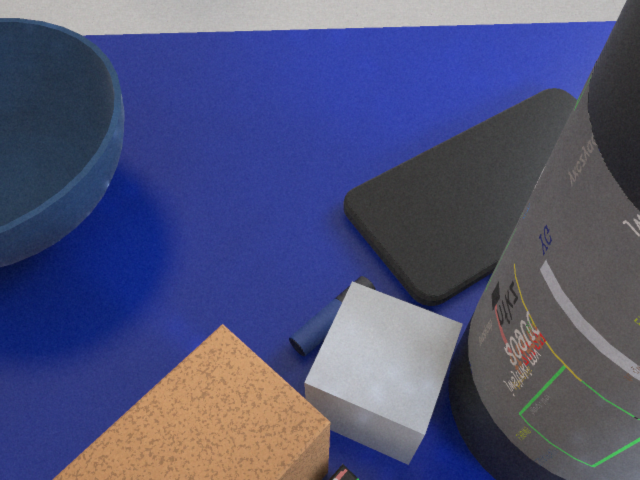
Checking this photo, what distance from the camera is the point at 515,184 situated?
0.966ft

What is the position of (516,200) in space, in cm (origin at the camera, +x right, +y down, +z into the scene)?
(9.7, -1.9, 28.9)

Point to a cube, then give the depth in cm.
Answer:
(381, 371), 20.4 cm

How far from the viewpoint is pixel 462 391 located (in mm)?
222

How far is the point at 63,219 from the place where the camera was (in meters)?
0.241

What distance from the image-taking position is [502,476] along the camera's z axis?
0.219 meters

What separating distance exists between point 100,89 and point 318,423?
20.6 centimetres

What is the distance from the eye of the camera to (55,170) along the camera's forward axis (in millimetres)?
305

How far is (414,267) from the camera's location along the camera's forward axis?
26.8cm

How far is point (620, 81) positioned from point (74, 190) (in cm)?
20.0

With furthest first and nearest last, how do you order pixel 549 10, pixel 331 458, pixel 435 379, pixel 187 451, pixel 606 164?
pixel 549 10 > pixel 331 458 > pixel 435 379 > pixel 187 451 > pixel 606 164

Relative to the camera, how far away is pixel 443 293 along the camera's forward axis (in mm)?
261

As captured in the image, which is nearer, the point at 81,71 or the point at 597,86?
the point at 597,86

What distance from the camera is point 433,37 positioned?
36.9cm

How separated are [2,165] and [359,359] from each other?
0.727 feet

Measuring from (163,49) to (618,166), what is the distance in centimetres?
31.6

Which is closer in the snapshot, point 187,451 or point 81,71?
point 187,451

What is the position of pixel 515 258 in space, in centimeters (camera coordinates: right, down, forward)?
(5.4, 0.5, 16.1)
